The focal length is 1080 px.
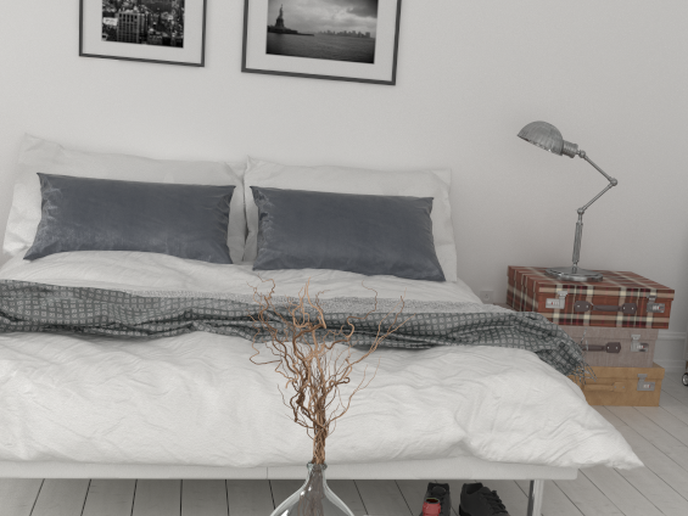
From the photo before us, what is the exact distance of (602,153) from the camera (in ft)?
17.7

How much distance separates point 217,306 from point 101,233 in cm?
115

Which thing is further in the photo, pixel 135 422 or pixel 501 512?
pixel 501 512

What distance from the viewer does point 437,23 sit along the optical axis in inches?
204

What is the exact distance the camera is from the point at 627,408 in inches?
190

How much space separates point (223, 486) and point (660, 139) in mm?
3058

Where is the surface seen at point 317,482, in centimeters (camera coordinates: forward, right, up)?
(201, -5, -42)

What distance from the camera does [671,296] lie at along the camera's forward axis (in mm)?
4800

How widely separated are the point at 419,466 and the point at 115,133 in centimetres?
262

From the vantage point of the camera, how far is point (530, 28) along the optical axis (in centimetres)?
525

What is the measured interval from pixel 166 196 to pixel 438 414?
6.68 ft

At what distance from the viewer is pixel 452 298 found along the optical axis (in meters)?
4.25

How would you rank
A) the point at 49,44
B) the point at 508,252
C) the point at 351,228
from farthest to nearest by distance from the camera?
the point at 508,252, the point at 49,44, the point at 351,228

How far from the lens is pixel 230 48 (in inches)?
200

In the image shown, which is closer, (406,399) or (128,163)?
(406,399)

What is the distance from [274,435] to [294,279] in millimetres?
1584

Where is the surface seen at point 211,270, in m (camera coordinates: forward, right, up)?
(4.39, -0.53, -0.05)

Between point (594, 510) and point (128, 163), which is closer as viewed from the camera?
point (594, 510)

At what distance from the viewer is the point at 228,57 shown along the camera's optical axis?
5.10 m

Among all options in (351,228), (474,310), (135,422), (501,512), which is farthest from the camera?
(351,228)

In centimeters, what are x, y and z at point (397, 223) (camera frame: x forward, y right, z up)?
(470, 23, 15)

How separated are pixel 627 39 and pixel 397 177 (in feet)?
4.52

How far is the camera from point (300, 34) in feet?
16.8
